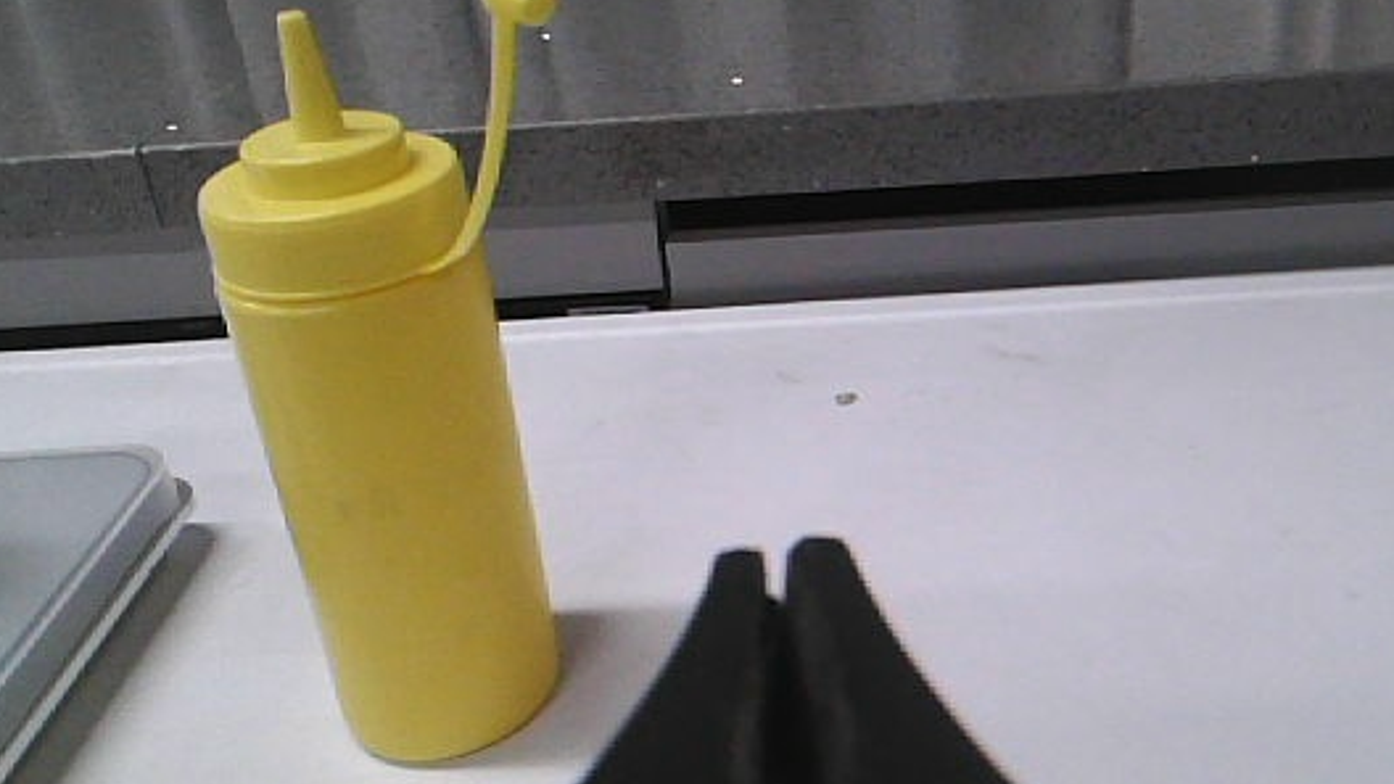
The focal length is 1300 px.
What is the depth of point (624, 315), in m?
0.61
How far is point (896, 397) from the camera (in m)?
0.52
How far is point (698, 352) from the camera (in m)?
0.57
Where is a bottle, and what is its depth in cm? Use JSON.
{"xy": [392, 452], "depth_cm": 31.9}
